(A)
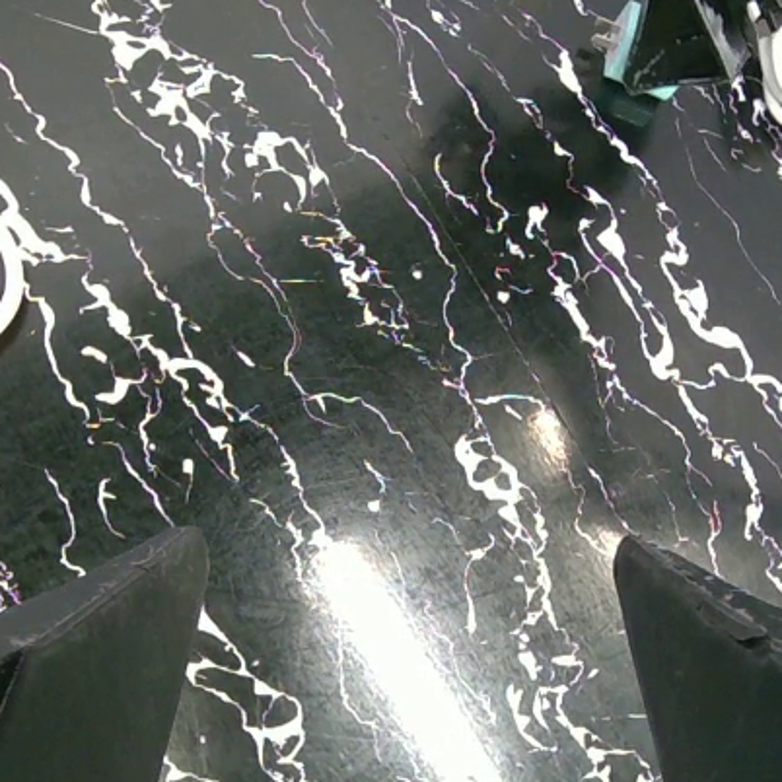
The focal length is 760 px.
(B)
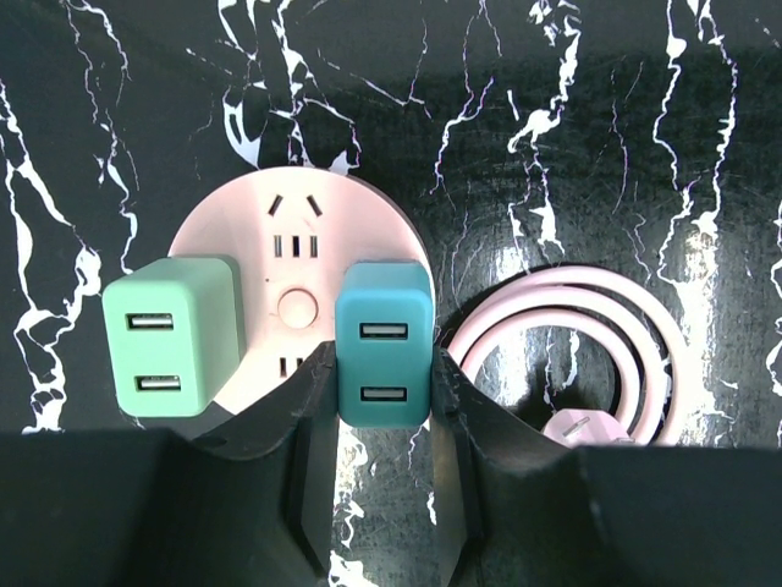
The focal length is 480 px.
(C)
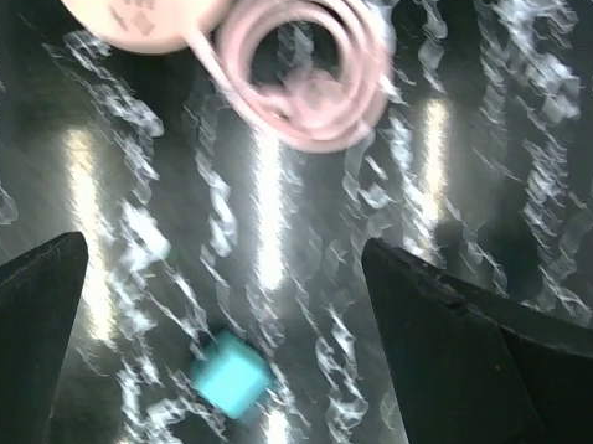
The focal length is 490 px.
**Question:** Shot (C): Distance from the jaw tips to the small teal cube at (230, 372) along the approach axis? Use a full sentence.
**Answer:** Looking down the gripper's axis, the fingertips are behind the small teal cube at (230, 372) by 1.3 in.

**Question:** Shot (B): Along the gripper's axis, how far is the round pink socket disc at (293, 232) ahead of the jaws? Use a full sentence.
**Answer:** The forward offset of the round pink socket disc at (293, 232) from the gripper's fingertips along the approach axis is 1.5 in.

